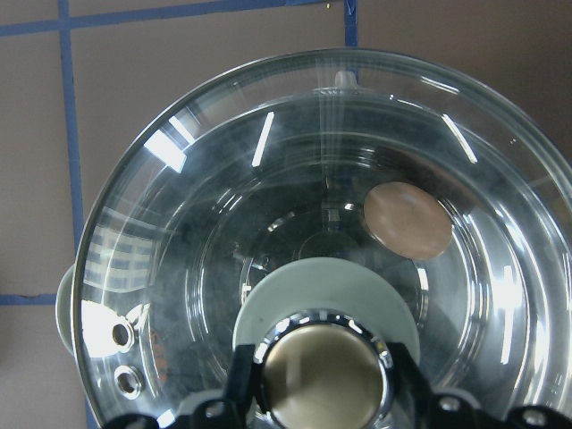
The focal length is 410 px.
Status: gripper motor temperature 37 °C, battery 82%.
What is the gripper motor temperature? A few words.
37 °C

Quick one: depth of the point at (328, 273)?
6.1 inches

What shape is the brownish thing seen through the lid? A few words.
A smooth oval

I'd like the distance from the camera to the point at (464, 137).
7.6 inches

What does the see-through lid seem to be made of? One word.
Glass

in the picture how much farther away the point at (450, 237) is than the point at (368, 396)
4.3 inches

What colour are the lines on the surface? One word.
Blue

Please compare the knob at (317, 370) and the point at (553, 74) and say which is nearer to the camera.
The knob at (317, 370)

